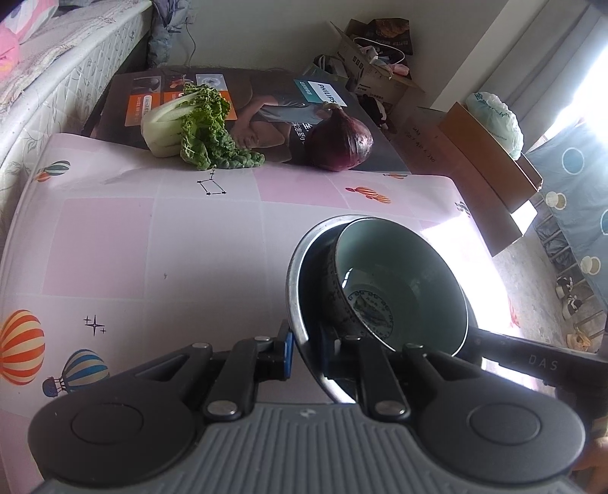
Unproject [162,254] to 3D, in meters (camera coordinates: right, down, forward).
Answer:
(-0.120, -0.005, 0.216)

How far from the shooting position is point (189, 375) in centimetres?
7.1

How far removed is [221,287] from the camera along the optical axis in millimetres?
221

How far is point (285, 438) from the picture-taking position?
0.166ft

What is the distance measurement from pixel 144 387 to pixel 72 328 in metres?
0.167

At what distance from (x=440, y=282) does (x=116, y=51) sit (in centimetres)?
102.4

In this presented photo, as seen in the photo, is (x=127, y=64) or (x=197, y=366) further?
(x=127, y=64)

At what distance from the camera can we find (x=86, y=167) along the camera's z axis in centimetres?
23.7

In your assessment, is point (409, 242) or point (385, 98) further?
point (385, 98)

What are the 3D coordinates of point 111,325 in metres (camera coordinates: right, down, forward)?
(-0.146, 0.050, 0.173)

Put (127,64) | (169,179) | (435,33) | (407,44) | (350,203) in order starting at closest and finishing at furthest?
(169,179) → (350,203) → (127,64) → (435,33) → (407,44)

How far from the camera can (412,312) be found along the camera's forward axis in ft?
0.672

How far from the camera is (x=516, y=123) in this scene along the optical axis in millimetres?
680

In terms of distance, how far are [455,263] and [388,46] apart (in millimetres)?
1330

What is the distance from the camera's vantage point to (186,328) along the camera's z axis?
19.5 cm

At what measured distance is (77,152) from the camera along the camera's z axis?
0.800ft

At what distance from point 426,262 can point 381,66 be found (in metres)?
1.310

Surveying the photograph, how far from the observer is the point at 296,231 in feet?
0.897

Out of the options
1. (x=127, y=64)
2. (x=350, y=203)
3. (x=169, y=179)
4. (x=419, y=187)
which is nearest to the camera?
(x=169, y=179)

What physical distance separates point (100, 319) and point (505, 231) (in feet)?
3.184

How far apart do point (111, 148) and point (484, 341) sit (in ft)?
1.447

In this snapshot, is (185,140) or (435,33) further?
(435,33)

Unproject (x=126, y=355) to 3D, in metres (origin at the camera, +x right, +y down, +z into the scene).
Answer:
(-0.130, 0.070, 0.167)
